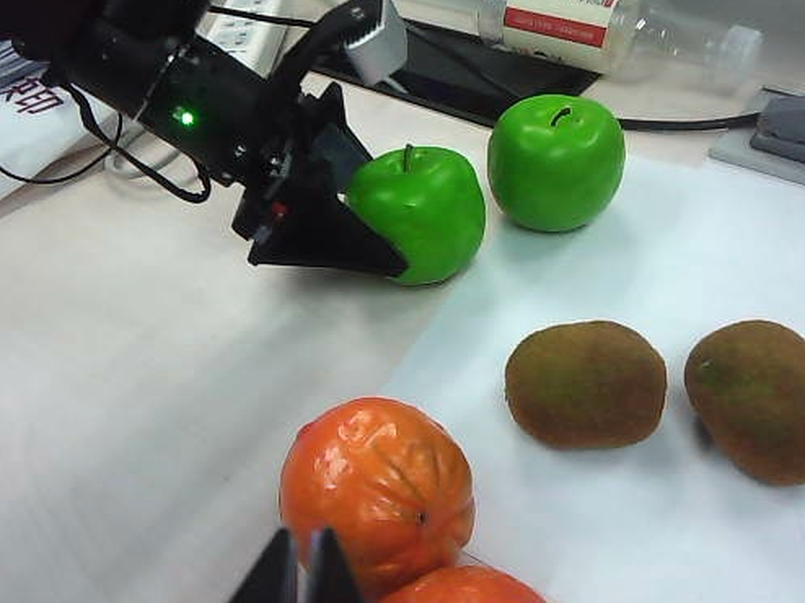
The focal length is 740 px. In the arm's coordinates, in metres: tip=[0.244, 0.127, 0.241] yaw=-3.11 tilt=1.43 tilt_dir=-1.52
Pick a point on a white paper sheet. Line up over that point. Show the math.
White paper sheet: pixel (608, 255)
Spot straight below the gripper: below the image
Gap right in the image ≈ 0.115 m
Gap up in the image ≈ 0.288 m
Image right, in the arm's axes = (cos(yaw), sin(yaw)) = (cos(-3.11), sin(-3.11)) = (-1.000, -0.032)
Image up, in the arm's axes = (-sin(yaw), cos(yaw)) = (0.032, -1.000)
Move = gap right × image right + gap up × image up = 0.115 × (-1.000, -0.032) + 0.288 × (0.032, -1.000) = (-0.106, -0.292) m
Goal = tip + move = (0.244, 0.127) + (-0.106, -0.292) = (0.138, -0.165) m
Length of the move = √((-0.106)² + (-0.292)²) = 0.311 m
Lined up to begin with (within 0.02 m)? 0.311 ≥ 0.02, so no
